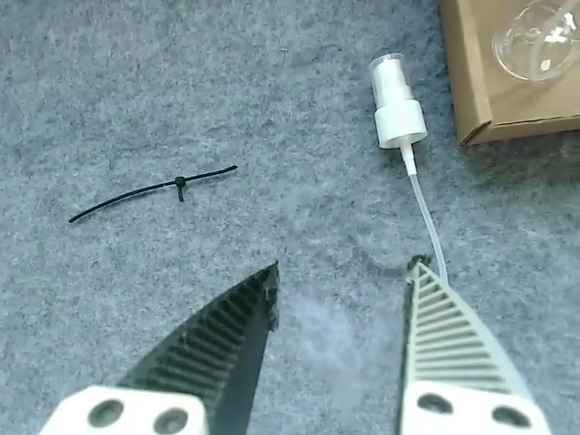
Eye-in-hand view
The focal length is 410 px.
The camera is separated from the spot at (188, 335) by ten centimetres.
From the lens, the spot at (68, 138) is about twenty-five centimetres away.
Taking the spot at (510, 198) as the reference, the spot at (120, 49) is farther away by five centimetres.
Along the camera's viewing axis, the spot at (61, 88) is twenty-five centimetres out.
The spot at (61, 88) and the spot at (120, 49) are five centimetres apart.
The estimated depth of the spot at (212, 207) from the camera is twenty-three centimetres.
The camera is separated from the spot at (198, 186) by twenty-three centimetres.
